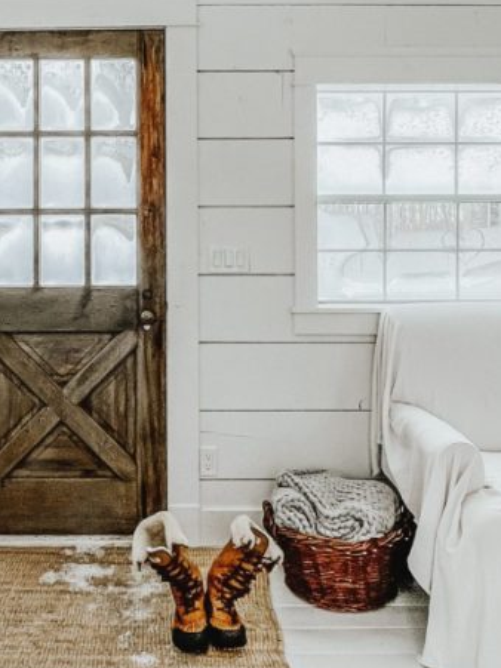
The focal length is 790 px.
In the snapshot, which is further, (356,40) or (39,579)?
(356,40)

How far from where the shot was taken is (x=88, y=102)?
311 cm

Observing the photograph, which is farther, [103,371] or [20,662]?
[103,371]

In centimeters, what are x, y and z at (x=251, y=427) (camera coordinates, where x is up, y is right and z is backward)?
(-37, 0, -310)

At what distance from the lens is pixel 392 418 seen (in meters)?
2.77

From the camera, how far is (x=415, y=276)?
10.7 feet

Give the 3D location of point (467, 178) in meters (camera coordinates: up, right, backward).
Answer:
(0.63, 0.87, -3.26)

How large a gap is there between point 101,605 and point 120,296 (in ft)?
3.89

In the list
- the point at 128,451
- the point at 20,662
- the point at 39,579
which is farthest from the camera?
the point at 128,451

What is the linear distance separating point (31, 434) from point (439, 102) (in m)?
2.10

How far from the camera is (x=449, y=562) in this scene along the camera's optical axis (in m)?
2.07

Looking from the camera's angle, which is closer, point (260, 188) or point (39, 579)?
point (39, 579)

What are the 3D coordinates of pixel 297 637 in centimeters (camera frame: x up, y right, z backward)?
(-87, 13, -227)

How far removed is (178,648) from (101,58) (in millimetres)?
2204

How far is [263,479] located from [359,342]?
2.14ft

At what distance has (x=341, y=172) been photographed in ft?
10.6

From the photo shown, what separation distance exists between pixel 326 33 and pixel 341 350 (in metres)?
1.23

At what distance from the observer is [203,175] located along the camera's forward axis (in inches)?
122

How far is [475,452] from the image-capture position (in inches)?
84.3

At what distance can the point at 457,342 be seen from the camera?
2818mm

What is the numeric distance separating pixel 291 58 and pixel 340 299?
0.96m

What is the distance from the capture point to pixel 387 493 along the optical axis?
272 centimetres

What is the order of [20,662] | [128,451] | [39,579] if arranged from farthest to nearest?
[128,451], [39,579], [20,662]
